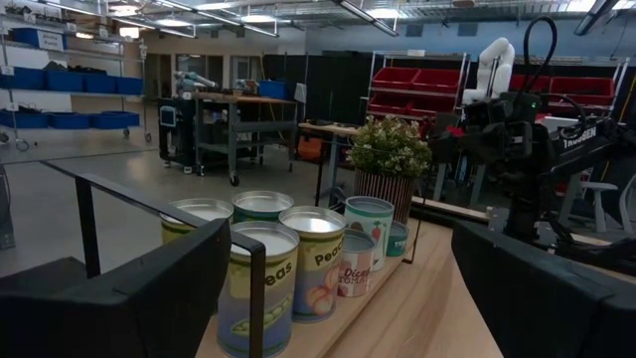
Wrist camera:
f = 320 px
1. How far off is the green-labelled can located at (259, 205) from whoever took this picture? Answer in inches.
Looks like 13.8 inches.
2. Where do I need to move, side to side and up and down, to be pointing at the shelf board located at (314, 336)? Answer in inches.
Move 0.6 inches left and 7.3 inches down to align with the shelf board located at (314, 336).
3. How far should the hand move laterally to line up with the green-labelled can located at (259, 205)? Answer in inches.
It's 3.0 inches left.
4. Tell me the along-axis distance from the gripper's tips to the shelf board located at (314, 336). Answer in inches.
5.5 inches from the fingertips.
